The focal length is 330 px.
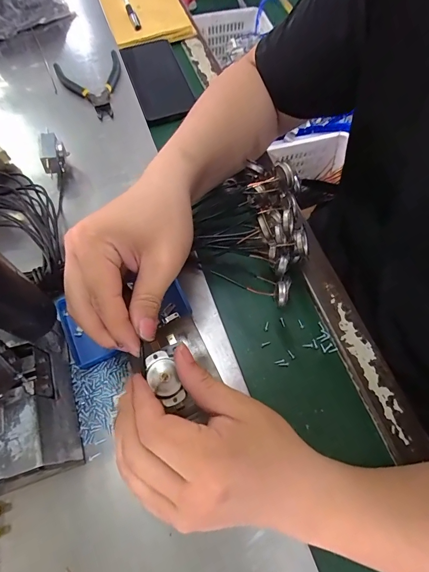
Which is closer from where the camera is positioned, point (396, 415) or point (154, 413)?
point (154, 413)

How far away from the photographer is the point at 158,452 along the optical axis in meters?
0.182

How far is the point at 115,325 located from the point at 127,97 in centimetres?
38.5

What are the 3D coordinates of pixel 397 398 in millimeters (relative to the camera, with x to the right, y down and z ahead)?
(172, 106, 315)

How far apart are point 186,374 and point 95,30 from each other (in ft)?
2.184

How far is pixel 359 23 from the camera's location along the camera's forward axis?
0.269m

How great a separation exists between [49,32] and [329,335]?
2.077ft

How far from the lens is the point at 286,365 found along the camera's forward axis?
1.075ft

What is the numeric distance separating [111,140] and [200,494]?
0.419 metres

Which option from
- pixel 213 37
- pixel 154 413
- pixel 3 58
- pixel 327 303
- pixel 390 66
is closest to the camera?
pixel 154 413

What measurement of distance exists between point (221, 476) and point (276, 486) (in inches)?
1.50

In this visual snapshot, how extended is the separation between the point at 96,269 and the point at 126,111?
338 millimetres

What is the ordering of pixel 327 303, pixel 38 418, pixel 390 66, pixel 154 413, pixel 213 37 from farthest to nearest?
pixel 213 37 > pixel 327 303 > pixel 390 66 > pixel 38 418 > pixel 154 413

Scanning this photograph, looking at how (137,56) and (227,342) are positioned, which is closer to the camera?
(227,342)

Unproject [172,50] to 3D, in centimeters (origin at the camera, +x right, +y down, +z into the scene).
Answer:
(-7.0, -39.0, 55.4)

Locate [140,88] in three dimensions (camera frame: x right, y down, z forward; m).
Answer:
(-0.125, -0.335, 0.568)

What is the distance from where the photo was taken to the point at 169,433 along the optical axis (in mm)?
184

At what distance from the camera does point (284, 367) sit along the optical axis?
327 mm

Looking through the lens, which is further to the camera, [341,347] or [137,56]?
[137,56]

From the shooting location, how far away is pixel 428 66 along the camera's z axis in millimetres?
276

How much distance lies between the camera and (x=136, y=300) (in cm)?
23.1

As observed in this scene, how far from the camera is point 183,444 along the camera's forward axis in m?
0.180

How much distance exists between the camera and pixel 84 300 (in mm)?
221
